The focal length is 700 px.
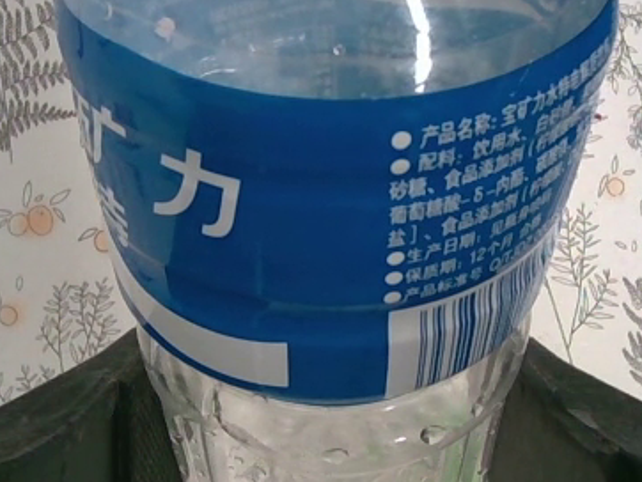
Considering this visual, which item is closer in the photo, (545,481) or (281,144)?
(281,144)

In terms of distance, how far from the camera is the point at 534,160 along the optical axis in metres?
0.069

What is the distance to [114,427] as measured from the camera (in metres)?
0.095

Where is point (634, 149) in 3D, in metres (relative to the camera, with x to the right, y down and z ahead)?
(0.133, -0.039, 0.291)

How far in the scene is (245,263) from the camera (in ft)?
0.231

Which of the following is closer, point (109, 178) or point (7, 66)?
point (109, 178)

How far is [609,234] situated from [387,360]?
240 mm

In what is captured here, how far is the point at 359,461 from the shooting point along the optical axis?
0.094 meters

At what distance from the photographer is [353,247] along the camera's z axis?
67 mm

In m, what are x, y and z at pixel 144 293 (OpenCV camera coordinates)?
(-0.021, 0.006, 0.084)

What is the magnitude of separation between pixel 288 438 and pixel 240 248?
0.032 metres

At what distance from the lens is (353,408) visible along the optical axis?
0.084 m

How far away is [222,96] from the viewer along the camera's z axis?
0.199 ft

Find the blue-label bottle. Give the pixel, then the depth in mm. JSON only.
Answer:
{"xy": [336, 213], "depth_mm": 65}

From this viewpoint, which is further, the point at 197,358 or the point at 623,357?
the point at 623,357

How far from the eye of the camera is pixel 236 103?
0.061 m

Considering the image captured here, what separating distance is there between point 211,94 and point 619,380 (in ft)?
0.891

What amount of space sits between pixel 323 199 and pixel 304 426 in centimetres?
3.6
